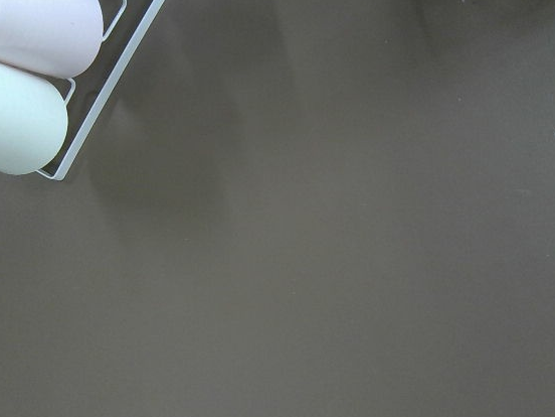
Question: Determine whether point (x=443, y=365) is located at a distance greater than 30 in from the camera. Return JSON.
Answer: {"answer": false}

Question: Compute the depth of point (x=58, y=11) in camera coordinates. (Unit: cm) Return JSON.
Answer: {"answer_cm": 30.1}

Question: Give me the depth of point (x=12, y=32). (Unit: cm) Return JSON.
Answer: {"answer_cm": 28.3}

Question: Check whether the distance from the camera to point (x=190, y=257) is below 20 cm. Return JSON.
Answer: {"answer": false}

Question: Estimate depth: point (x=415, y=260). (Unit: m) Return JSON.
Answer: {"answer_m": 0.385}

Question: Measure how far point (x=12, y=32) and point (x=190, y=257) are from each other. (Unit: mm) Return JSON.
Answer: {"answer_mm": 210}

